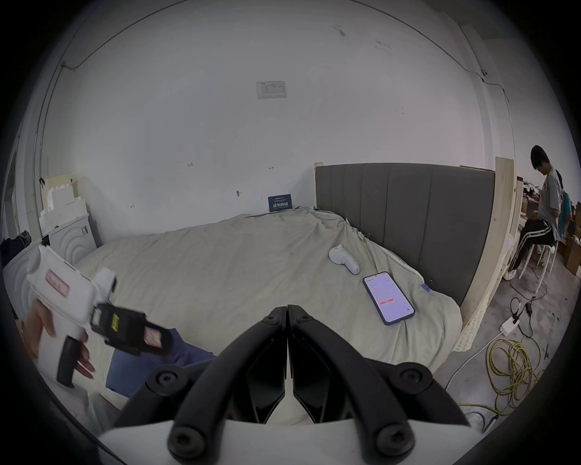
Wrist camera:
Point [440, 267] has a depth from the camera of 29.9cm.
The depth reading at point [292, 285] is 45.8cm.
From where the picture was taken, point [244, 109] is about 103.1cm away.
